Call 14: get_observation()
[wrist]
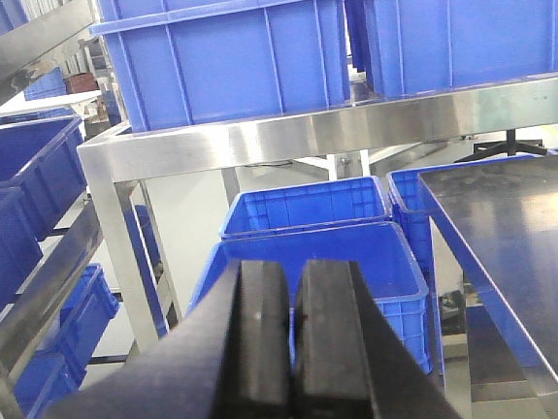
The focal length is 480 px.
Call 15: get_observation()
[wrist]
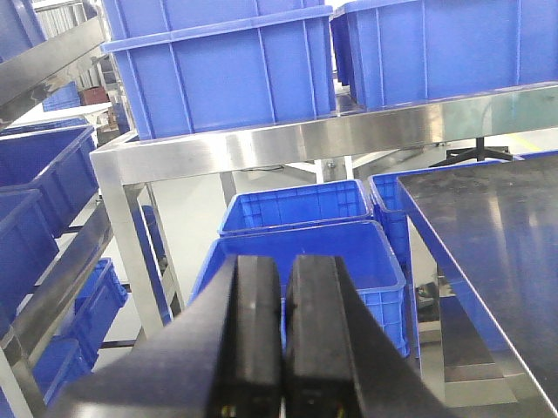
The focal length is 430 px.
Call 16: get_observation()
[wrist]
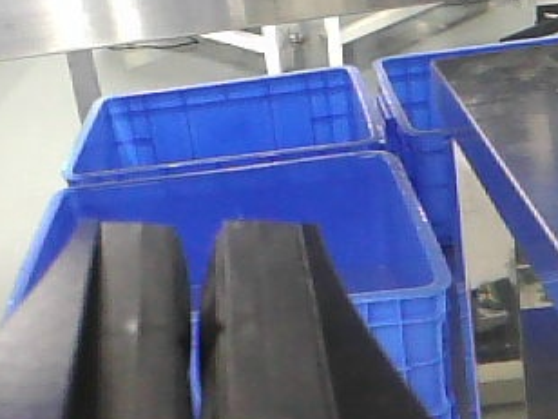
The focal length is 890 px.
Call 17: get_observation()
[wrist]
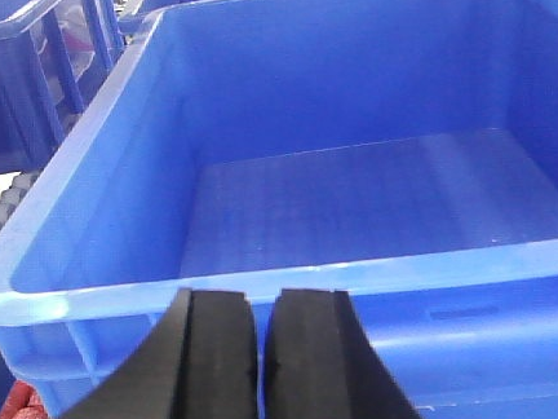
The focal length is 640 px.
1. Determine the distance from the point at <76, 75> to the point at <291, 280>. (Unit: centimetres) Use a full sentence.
As the crow flies, the point at <76, 75> to the point at <291, 280> is 70.0 cm.
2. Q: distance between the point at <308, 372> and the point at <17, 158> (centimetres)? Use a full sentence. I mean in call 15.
The estimated distance from the point at <17, 158> to the point at <308, 372> is 149.5 cm.
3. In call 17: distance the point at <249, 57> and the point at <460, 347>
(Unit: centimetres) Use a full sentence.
As the crow flies, the point at <249, 57> to the point at <460, 347> is 43.4 cm.
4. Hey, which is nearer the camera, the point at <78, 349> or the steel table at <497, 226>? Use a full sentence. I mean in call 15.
Depth-wise, of the point at <78, 349> and the steel table at <497, 226>, the nearer is the steel table at <497, 226>.
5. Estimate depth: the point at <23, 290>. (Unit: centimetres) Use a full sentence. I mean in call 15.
The estimated depth of the point at <23, 290> from the camera is 90.5 cm.
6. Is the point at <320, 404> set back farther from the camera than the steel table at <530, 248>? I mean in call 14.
no
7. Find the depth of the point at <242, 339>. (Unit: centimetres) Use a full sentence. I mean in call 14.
The photo places the point at <242, 339> at a depth of 9.2 cm.
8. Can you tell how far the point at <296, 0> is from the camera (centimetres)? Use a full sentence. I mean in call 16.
Relative to the camera, the point at <296, 0> sits at a depth of 63.3 cm.
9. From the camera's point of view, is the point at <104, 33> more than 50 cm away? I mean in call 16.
yes
